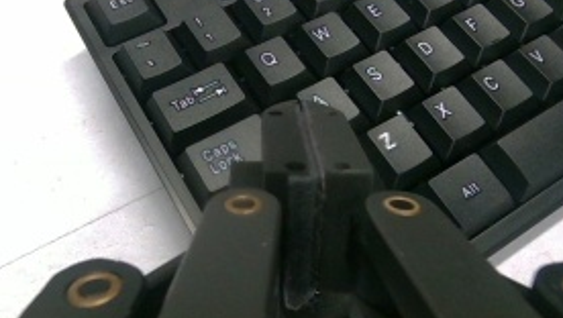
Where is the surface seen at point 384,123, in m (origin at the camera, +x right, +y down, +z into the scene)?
(0.027, -0.009, 0.118)

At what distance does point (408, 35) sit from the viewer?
0.138 meters

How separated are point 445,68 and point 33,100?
12.4 centimetres

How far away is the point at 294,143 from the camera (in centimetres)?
8.6

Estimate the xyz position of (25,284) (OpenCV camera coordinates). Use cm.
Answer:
(-6.6, 3.2, 11.0)

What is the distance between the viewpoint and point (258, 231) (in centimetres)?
6.6

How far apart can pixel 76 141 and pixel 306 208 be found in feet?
0.282

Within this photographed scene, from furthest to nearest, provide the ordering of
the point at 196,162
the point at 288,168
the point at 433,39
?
the point at 433,39 → the point at 196,162 → the point at 288,168

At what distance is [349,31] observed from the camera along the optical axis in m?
0.131

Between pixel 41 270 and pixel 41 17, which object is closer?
pixel 41 270

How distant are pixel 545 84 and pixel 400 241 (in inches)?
3.67

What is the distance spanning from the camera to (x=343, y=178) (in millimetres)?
75

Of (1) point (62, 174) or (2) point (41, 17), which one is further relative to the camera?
(2) point (41, 17)

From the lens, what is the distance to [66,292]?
0.058 metres

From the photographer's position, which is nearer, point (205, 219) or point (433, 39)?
point (205, 219)

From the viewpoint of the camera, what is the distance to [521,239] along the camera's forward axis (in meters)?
0.127

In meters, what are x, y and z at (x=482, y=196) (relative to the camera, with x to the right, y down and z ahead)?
(0.050, 0.010, 0.112)

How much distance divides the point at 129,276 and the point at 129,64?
7.7 cm

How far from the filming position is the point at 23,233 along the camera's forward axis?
11.6 cm

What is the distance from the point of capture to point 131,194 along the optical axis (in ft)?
0.409

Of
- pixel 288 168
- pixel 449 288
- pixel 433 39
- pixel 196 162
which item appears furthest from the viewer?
pixel 433 39

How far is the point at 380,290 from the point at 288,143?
3.2 centimetres
